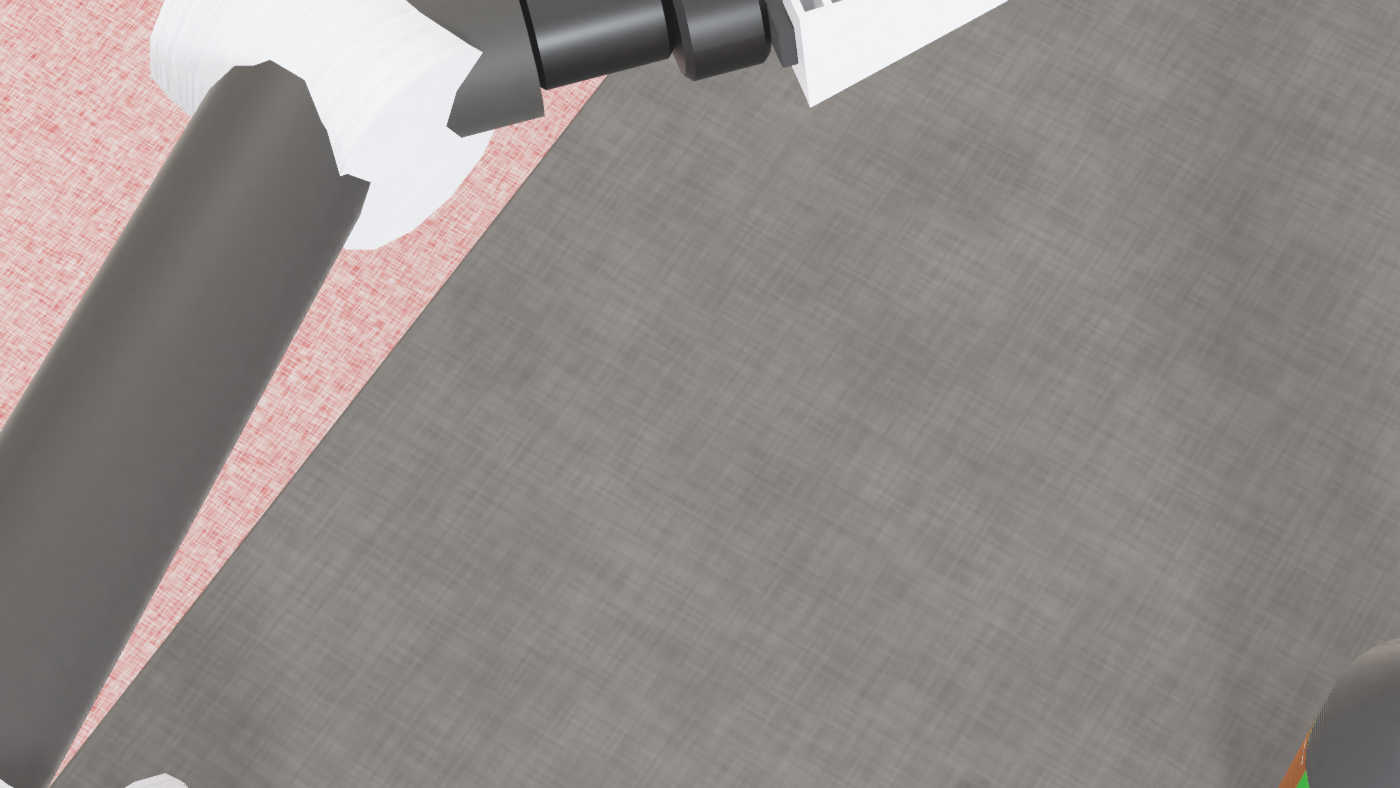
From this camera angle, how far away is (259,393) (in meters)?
0.901

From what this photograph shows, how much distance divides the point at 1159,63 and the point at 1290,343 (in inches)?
6.35

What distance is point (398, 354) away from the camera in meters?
1.255

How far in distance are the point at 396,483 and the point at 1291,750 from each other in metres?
0.405

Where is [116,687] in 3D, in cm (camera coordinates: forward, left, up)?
(197.0, 41.7, -21.0)

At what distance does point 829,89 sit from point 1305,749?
0.982 feet

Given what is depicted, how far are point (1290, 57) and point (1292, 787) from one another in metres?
0.439

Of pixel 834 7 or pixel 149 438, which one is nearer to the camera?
pixel 149 438

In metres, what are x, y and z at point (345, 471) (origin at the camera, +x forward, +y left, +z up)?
(1.227, 0.158, -0.035)

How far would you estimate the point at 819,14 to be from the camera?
93.5 centimetres

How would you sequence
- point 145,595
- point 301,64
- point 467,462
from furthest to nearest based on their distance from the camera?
point 467,462, point 301,64, point 145,595

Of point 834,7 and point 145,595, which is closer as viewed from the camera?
point 145,595

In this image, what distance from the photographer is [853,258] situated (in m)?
1.279

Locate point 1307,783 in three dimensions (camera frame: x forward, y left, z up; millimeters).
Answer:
(1003, -221, -142)

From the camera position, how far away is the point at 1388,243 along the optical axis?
4.209ft

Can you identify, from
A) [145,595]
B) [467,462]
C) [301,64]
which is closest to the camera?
[145,595]

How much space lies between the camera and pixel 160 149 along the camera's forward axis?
2182 millimetres

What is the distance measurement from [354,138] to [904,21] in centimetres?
19.5

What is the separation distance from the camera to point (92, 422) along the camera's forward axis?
2.768ft

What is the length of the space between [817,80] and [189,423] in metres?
0.250

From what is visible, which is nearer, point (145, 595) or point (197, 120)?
point (145, 595)

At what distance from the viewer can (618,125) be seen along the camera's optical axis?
1313 millimetres

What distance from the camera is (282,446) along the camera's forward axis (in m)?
2.060
